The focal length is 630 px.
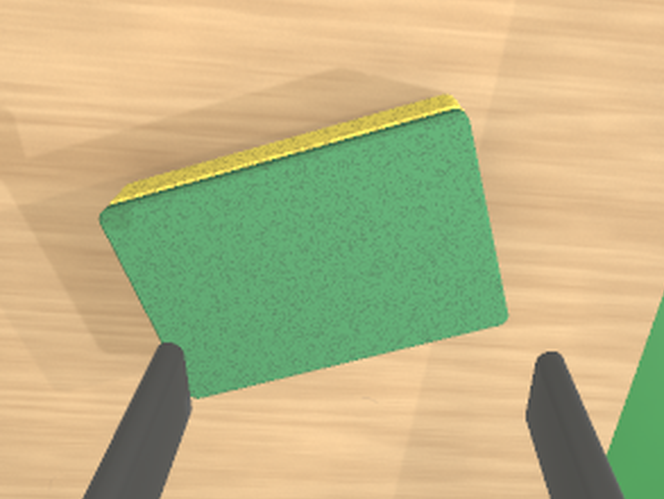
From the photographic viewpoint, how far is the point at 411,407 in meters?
0.239

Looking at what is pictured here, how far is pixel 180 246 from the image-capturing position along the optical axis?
18.3 cm

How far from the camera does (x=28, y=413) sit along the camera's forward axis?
0.243 metres

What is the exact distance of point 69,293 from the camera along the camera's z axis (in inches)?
8.66

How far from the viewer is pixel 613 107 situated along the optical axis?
18.8 centimetres

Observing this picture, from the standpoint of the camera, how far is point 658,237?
0.206 metres

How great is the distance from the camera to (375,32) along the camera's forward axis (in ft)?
0.593
